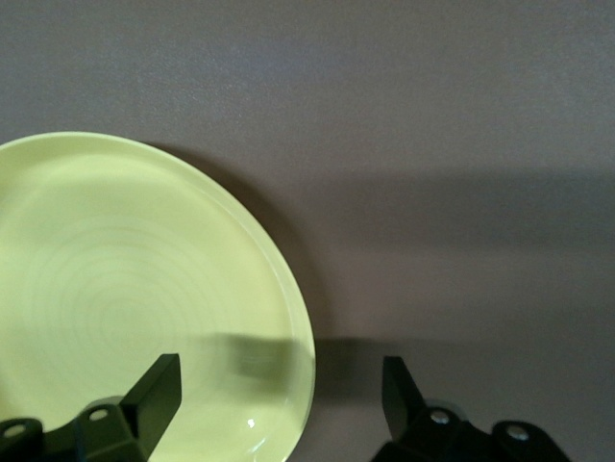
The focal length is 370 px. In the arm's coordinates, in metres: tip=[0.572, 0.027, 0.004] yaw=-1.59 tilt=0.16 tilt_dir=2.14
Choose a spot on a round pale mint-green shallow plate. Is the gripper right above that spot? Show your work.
Round pale mint-green shallow plate: pixel (133, 262)
Where the gripper would land: (285, 368)
Error right in the picture ≈ -0.070 m
Error up in the picture ≈ 0.045 m
Picture right, in the arm's axes = (cos(yaw), sin(yaw)) = (cos(-1.59), sin(-1.59)) = (-0.019, -1.000)
Picture up, in the arm's axes = (-sin(yaw), cos(yaw)) = (1.000, -0.019)
Move = error right × picture right + error up × picture up = -0.070 × (-0.019, -1.000) + 0.045 × (1.000, -0.019) = (0.046, 0.069) m
New position = tip + move = (0.572, 0.027) + (0.046, 0.069) = (0.618, 0.096) m
Length of the move = √(0.046² + 0.069²) = 0.083 m
Lined up (within 0.02 m)? 0.083 ≥ 0.02, so no
